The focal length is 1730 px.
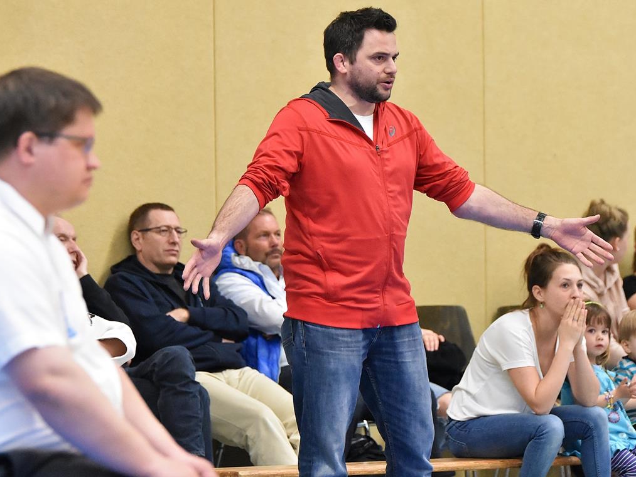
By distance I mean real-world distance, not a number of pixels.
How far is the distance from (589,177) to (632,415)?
10.3 ft

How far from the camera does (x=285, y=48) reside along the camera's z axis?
9.66 m

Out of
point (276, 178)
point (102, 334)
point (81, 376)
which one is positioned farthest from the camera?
point (102, 334)

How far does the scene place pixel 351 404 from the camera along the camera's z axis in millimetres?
5134

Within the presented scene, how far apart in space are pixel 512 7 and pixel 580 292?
4136mm

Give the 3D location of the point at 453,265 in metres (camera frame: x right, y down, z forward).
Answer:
(0.82, 0.16, 10.43)

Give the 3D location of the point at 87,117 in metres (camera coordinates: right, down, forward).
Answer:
(-0.34, -0.18, 2.54)

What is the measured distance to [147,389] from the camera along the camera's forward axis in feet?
21.8

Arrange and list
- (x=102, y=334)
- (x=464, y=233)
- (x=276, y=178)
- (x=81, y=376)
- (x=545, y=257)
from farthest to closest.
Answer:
(x=464, y=233)
(x=545, y=257)
(x=102, y=334)
(x=276, y=178)
(x=81, y=376)

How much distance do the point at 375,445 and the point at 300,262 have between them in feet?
7.91

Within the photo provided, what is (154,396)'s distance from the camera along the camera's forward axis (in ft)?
21.8

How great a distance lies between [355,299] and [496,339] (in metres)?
1.90

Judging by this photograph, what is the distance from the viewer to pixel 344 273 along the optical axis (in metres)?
5.20

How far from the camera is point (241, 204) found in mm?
4967

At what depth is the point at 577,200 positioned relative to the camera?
10992 millimetres

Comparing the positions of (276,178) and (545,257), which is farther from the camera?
(545,257)

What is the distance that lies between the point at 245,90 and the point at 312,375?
456 centimetres

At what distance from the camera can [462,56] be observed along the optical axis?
10.6m

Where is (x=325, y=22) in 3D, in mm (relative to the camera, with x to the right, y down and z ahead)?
(43, -1232, 9860)

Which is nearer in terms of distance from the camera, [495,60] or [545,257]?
[545,257]

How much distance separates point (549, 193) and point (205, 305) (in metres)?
3.29

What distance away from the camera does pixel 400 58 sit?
10.3 m

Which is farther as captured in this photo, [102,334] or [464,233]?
[464,233]
